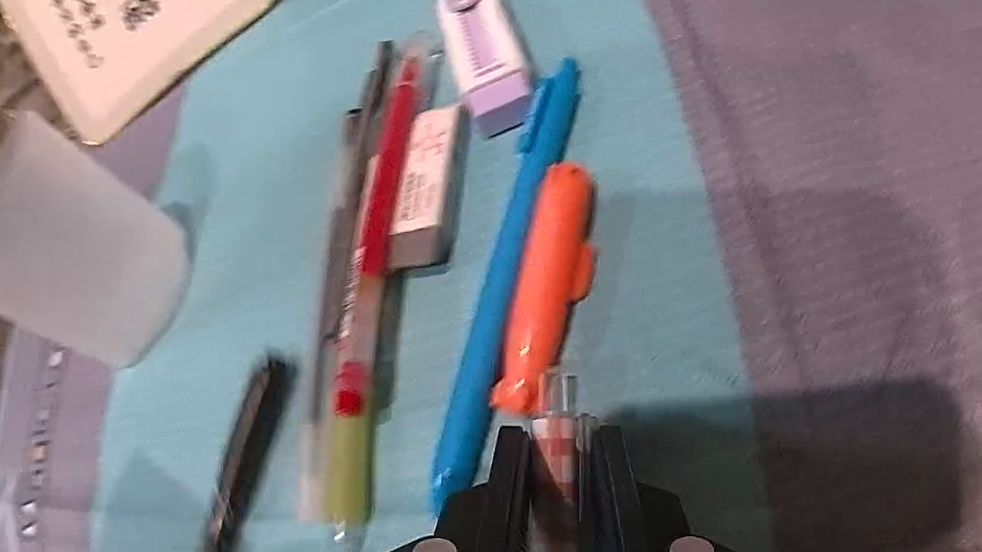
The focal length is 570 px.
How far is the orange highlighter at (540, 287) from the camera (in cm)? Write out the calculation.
Real span ≈ 1.7 cm
Edge pixels: (518, 282), (583, 297)
Span in pixels = sqrt((583 - 518)^2 + (297 - 282)^2) = 67 px
Depth = focal length * real span / span in pixels = 570 * 1.7 / 67 = 14.5 cm
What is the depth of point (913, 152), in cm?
13.3
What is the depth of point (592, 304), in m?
0.143
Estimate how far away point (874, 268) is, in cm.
12.5
